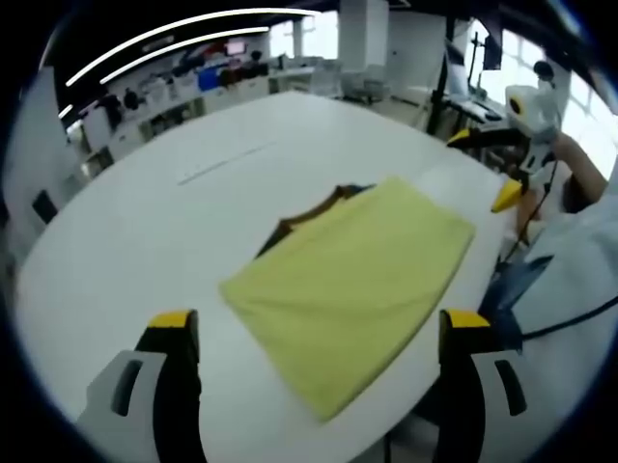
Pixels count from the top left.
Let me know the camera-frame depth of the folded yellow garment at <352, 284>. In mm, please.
234
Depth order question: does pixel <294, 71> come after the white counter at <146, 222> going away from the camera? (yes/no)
Yes
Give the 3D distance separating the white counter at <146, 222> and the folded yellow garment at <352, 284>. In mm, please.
408
